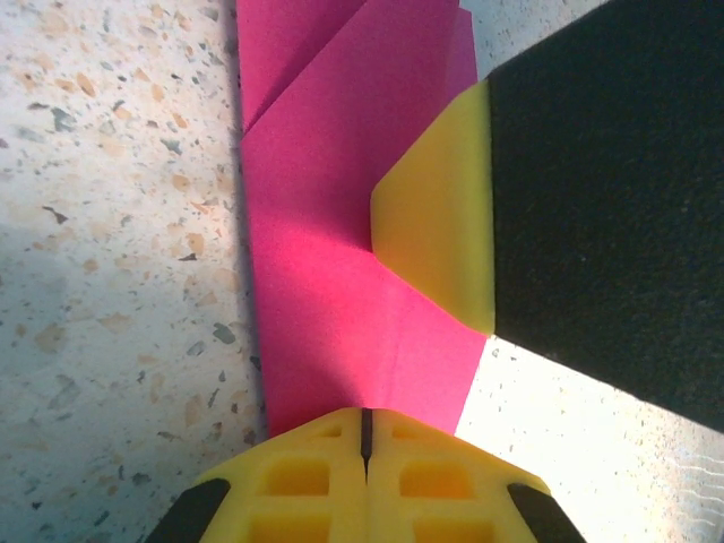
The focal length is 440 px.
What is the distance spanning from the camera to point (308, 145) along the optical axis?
0.097 m

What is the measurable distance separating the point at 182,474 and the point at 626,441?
232mm

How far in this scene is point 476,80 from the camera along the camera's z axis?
14.8cm

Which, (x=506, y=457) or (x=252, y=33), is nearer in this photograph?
(x=252, y=33)

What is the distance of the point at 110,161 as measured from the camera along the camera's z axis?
2.90 inches

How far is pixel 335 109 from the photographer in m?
0.102

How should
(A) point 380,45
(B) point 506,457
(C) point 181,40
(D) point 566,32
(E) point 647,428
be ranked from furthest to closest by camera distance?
(E) point 647,428, (B) point 506,457, (A) point 380,45, (C) point 181,40, (D) point 566,32

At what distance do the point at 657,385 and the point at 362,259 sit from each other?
6.4 cm

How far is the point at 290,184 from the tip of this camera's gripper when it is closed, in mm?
55

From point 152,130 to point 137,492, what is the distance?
0.206 ft

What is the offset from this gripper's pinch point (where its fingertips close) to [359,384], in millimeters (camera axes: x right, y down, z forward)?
(-2, -8, 7)

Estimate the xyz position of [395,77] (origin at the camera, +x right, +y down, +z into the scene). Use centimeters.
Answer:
(0.9, -5.1, 11.6)

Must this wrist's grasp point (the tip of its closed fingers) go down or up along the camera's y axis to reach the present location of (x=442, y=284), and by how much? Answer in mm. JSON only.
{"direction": "up", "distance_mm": 32}

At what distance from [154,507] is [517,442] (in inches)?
4.84

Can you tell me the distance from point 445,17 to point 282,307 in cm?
10.3

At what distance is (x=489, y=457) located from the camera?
0.070 meters

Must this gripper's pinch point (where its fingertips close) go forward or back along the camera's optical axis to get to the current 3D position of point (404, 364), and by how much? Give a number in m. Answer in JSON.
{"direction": "forward", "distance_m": 0.022}

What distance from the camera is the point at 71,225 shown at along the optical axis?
0.069m

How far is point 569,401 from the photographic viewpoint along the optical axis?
0.186 meters

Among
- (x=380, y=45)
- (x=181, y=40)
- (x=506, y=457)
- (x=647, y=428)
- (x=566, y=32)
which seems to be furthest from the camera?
(x=647, y=428)

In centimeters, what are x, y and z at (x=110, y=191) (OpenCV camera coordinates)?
(-4.2, -1.3, 7.3)

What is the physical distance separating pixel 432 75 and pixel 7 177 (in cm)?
10.5

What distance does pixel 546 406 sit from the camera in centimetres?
17.2

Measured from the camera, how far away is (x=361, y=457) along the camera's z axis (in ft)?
0.227

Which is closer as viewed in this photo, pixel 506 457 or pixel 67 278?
pixel 67 278

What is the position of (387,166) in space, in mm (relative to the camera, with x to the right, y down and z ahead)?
(6, -26, 110)

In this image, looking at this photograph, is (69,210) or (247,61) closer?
(69,210)
